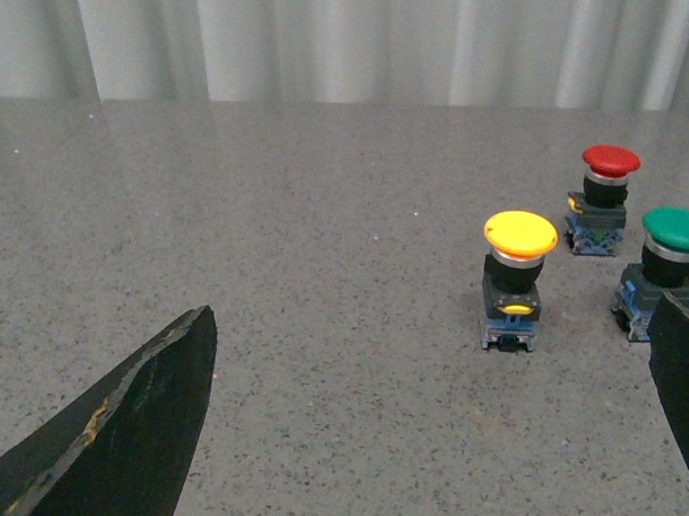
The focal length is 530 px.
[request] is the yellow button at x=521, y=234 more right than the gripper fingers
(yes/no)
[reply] yes
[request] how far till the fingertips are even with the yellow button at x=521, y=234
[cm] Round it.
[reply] 16 cm ahead.
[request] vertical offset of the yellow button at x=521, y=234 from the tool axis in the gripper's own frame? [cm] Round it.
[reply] Move 8 cm down.
